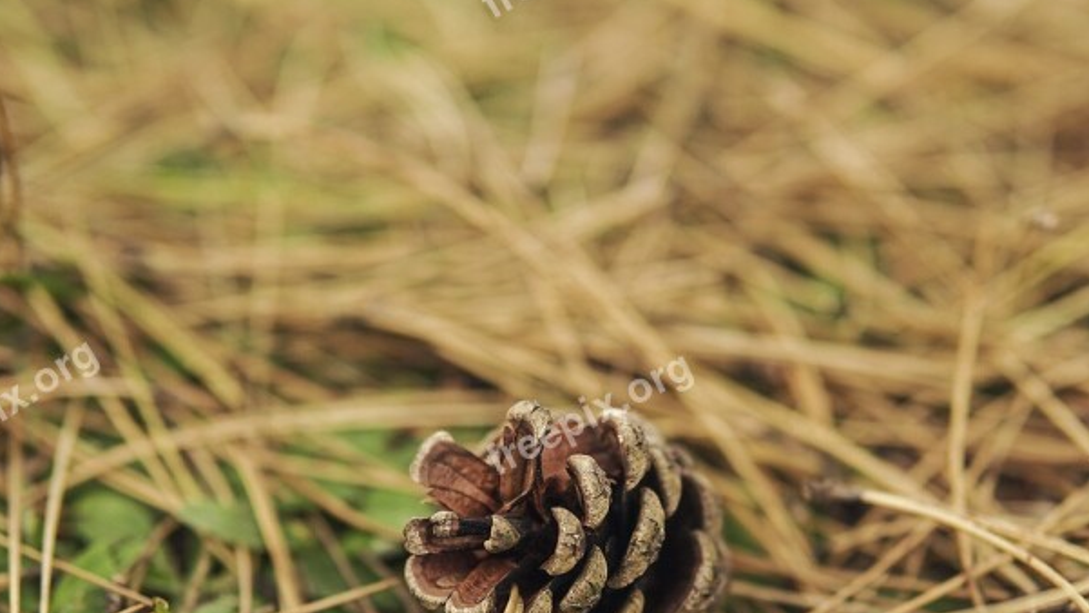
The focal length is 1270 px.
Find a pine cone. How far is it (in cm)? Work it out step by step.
Position in the image: (573, 535)
Edges: (414, 477), (725, 575)
Apparent size = sqrt((725 - 414)**2 + (575 - 477)**2) = 326 px
Physical size ~ 4.5 cm
Depth = focal length * physical size / apparent size = 1270 * 4.5 / 326 = 17.5 cm
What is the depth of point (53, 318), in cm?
22.5
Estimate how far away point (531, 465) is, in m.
0.173
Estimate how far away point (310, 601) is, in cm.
20.0
